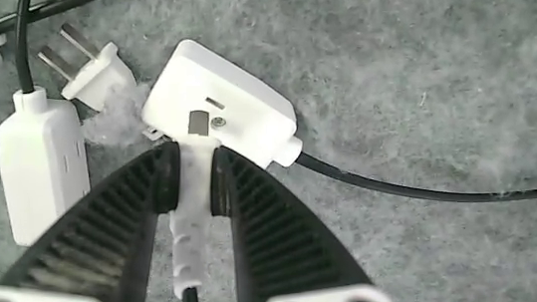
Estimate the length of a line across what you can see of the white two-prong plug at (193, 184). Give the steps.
Physical span ≈ 5.6 cm
Edges: (181, 297), (202, 111)
Span in pixels = √((202 - 181)² + (297 - 111)²) = 187 px
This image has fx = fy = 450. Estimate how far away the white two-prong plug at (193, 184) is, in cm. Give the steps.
Distance = focal length × physical span / span in pixels = 450 × 5.6 / 187 = 13.5 cm
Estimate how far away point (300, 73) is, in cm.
16.5
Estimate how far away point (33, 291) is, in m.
0.076
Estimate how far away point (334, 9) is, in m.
0.156
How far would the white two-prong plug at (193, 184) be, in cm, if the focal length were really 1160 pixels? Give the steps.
Distance = focal length × physical span / span in pixels = 1160 × 5.6 / 187 = 34.7 cm
